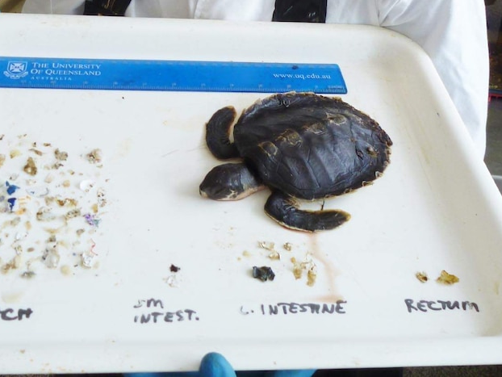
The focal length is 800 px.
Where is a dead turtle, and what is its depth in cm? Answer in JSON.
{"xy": [294, 156], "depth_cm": 33.8}
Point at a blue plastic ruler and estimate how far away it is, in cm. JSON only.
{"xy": [165, 76], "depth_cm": 36.4}
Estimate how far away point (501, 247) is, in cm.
29.9
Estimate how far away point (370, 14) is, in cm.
38.6
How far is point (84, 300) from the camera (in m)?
0.281
